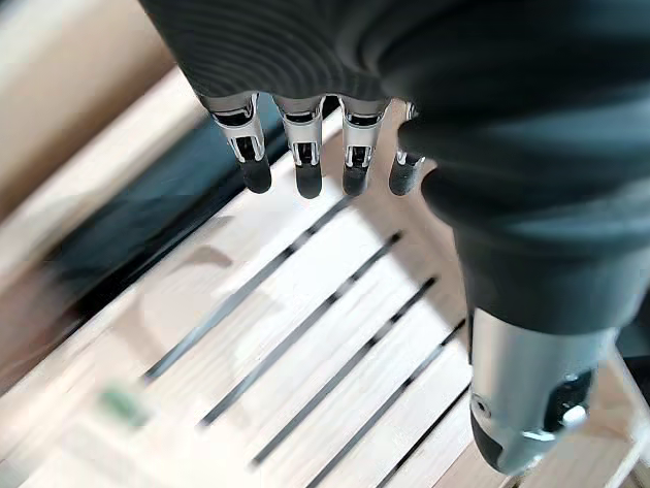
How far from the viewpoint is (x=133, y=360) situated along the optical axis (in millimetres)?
328

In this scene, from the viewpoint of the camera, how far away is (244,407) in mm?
362

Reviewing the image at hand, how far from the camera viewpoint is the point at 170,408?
1.109 ft

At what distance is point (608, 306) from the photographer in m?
0.059

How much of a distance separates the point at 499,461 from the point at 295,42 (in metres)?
0.121

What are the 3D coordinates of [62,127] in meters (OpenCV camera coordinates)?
(-0.148, -0.066, 0.191)

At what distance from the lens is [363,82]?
0.260ft

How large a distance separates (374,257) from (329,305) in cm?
8.2

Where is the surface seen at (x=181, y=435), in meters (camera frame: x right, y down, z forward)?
(-0.146, 0.195, 0.322)

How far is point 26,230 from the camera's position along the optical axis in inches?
7.73

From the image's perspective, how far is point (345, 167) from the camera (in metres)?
0.167

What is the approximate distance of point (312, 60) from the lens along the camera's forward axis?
7.2 centimetres

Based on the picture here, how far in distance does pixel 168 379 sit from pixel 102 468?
100mm

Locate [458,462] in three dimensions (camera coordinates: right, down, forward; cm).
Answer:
(18.4, 30.1, 42.4)

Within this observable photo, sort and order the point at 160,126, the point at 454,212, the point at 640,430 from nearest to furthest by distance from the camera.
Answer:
the point at 454,212 → the point at 160,126 → the point at 640,430

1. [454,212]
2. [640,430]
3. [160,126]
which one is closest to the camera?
[454,212]

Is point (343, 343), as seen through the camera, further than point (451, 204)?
Yes

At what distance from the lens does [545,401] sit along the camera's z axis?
0.230 ft

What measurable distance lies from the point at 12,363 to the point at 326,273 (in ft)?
0.901

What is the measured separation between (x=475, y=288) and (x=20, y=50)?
24.2cm

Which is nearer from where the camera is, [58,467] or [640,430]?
[58,467]

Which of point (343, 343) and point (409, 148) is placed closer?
point (409, 148)

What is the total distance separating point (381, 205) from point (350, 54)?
339mm
